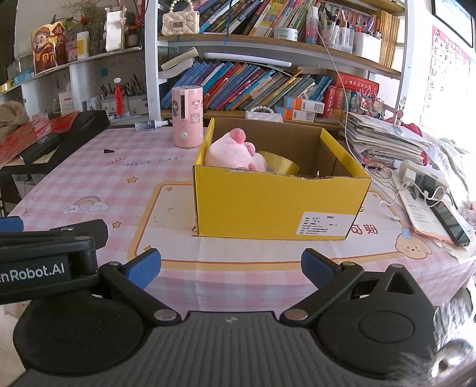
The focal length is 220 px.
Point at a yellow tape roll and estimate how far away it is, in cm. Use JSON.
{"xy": [281, 165], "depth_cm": 38.6}
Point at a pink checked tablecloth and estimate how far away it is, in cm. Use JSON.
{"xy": [89, 185], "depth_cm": 44.0}
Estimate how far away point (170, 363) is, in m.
0.038
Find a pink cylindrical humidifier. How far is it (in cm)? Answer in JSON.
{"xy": [187, 116], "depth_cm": 55.1}
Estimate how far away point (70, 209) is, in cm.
36.7
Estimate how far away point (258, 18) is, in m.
0.601
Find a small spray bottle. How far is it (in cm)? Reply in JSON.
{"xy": [150, 125], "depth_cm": 72.4}
